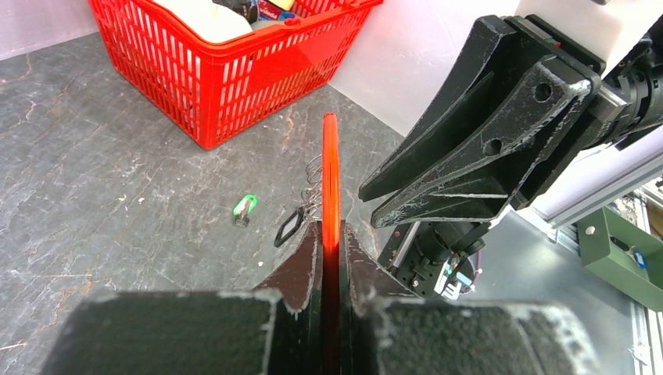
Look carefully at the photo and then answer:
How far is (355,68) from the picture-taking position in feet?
2.66

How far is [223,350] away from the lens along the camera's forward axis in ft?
0.10

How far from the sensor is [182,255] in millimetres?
480

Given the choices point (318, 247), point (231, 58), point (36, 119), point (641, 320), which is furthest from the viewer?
point (641, 320)

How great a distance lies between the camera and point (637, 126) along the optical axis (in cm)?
19.2

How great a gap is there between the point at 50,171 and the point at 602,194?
0.99 meters

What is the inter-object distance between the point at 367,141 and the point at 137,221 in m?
0.47

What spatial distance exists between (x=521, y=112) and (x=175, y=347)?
165 millimetres

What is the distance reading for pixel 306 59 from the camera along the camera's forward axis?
61.5 cm

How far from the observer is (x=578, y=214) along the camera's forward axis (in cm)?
75.0

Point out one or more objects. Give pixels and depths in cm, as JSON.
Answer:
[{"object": "green-tagged key", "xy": [245, 208], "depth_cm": 55.2}, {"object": "dark-tagged key", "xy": [289, 226], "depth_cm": 56.6}]

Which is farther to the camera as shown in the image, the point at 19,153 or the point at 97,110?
the point at 97,110

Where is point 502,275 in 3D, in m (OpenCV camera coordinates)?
(0.327, 0.173, 0.664)

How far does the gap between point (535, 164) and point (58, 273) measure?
0.53 meters

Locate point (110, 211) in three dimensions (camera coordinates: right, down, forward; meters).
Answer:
(-0.325, 0.033, 0.481)

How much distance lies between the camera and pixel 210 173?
57.1 centimetres

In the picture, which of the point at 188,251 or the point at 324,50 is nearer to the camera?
the point at 188,251

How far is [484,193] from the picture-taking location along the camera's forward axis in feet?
0.64
